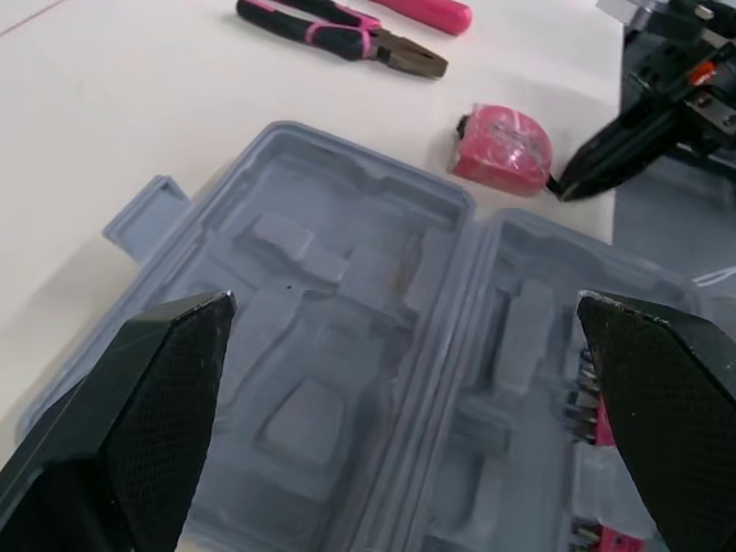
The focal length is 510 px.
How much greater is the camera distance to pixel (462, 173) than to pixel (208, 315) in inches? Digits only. 8.6
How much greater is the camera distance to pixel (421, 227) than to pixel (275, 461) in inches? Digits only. 3.2
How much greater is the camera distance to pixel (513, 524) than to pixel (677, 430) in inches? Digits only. 4.5
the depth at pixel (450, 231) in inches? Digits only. 10.4
